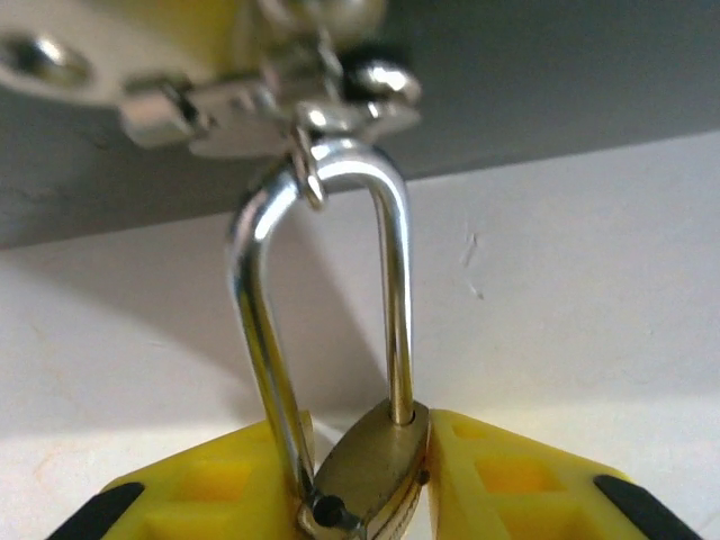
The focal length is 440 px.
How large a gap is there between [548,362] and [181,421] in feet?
0.294

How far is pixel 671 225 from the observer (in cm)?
8.7

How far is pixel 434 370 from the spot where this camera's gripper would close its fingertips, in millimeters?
20

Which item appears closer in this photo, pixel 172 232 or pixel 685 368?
pixel 685 368

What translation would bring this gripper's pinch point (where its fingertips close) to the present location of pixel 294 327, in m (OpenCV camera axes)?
(-0.017, -0.020, 0.011)

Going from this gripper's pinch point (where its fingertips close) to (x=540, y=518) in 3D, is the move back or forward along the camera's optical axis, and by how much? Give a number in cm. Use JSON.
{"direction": "back", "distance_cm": 3.5}

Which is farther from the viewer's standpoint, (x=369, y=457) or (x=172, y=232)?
(x=172, y=232)

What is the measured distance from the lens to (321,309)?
103 mm

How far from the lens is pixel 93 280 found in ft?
0.380

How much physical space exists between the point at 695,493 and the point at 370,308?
0.075 m

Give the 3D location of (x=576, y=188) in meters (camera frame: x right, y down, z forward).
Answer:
(0.045, -0.016, 0.091)

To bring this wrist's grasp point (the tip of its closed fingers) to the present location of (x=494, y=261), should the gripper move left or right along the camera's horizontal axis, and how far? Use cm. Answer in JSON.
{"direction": "right", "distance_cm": 2.7}

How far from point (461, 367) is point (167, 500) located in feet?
0.203

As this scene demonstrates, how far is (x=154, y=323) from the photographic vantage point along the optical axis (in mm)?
113

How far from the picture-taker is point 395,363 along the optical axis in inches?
3.45

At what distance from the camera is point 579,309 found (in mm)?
92

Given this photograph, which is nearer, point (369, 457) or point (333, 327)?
point (369, 457)

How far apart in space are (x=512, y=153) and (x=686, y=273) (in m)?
0.042

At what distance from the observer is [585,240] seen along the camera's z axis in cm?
9.1

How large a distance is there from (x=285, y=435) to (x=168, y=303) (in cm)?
6.0

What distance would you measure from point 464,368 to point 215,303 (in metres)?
0.061

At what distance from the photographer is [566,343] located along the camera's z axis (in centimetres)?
9.2

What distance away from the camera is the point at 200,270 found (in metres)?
0.109

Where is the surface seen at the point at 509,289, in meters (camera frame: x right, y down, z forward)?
(0.032, 0.005, 0.094)

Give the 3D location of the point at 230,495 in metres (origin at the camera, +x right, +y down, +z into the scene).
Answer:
(-0.021, 0.037, 0.072)
